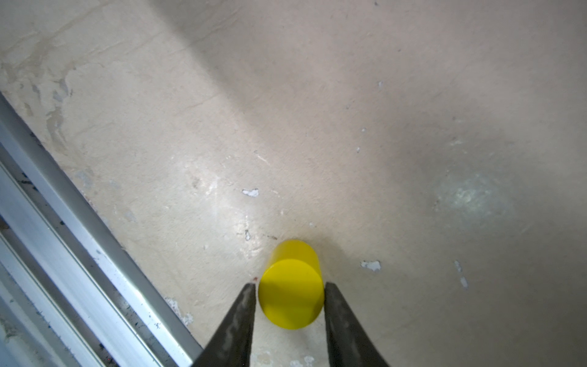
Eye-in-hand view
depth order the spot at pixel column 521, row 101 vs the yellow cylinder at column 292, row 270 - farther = spot at pixel column 521, row 101
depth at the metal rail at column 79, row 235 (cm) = 13.4
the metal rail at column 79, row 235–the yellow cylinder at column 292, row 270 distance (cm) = 14.3
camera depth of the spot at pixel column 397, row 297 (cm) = 11.9
